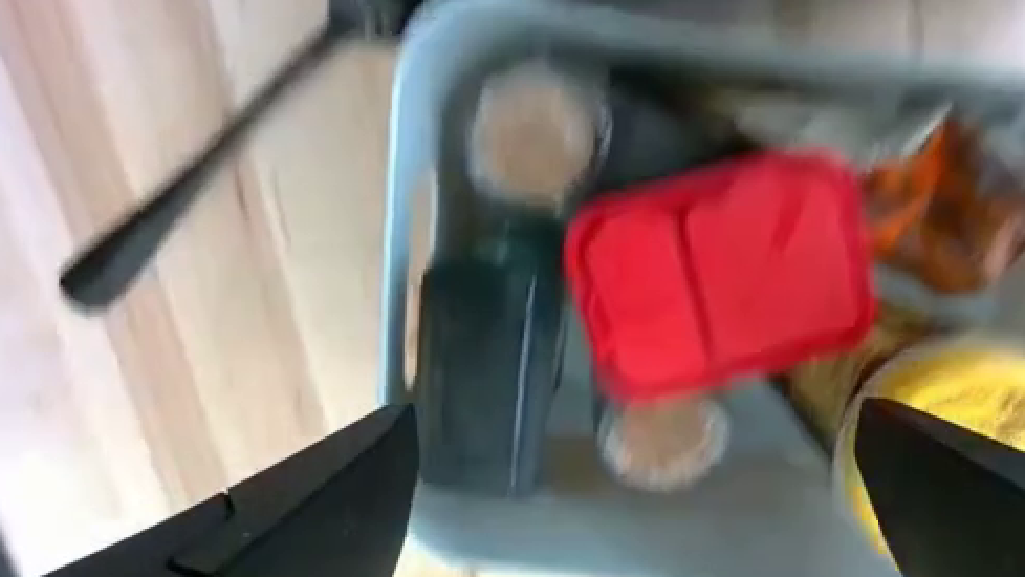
For a robot that picked up the yellow lid at (986, 387), which way would it carry it to reach the red flip lid at (715, 254), left or right in the frame?
A. left
B. right
A
To head to the red flip lid at (715, 254), should the yellow lid at (986, 387) move down or up in the image?
A. up
B. down
A
Is the gripper opening of 10 cm too narrow to fit around the red flip lid at (715, 254)?
A. No
B. Yes
A
